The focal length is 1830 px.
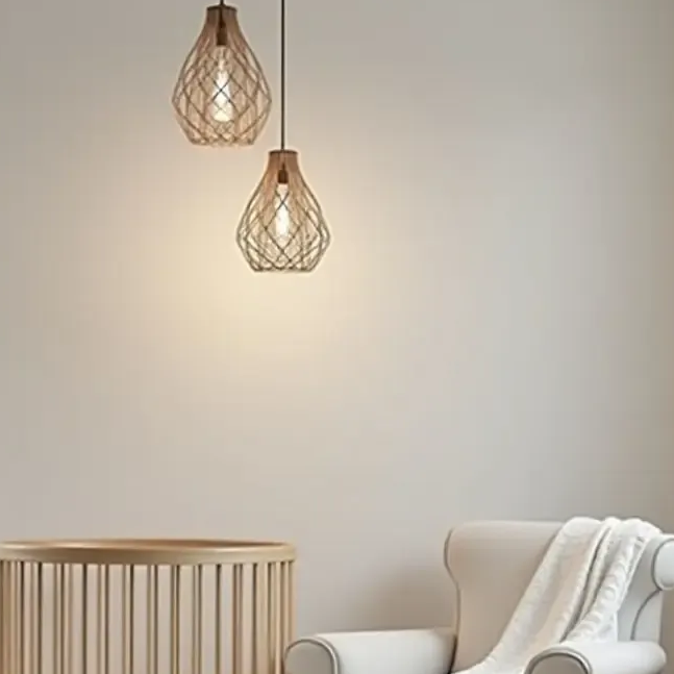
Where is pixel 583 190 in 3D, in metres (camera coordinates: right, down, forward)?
(0.71, -0.42, 5.32)

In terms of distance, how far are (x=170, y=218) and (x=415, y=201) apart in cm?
71

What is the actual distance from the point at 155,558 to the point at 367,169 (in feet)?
4.89

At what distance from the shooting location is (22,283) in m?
5.13

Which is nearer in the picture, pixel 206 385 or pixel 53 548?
pixel 53 548

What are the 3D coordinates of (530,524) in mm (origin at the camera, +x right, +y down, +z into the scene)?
(522, 506, 4963)

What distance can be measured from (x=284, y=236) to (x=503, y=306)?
0.77 m

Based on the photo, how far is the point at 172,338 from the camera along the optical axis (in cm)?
521

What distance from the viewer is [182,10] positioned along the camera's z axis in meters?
5.26

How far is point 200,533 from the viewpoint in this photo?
17.0ft

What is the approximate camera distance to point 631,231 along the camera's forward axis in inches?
209

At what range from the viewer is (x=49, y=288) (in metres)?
5.15

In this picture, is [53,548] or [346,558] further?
[346,558]

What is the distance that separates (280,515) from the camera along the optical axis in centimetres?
522

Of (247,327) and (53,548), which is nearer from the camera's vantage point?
(53,548)

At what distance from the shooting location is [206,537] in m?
5.19

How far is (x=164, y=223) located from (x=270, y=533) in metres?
0.94

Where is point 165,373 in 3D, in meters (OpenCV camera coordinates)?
(-0.49, 0.10, 5.20)

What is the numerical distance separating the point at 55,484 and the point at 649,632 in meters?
1.67

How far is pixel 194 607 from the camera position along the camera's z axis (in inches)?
172

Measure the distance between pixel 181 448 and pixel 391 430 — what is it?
601 mm
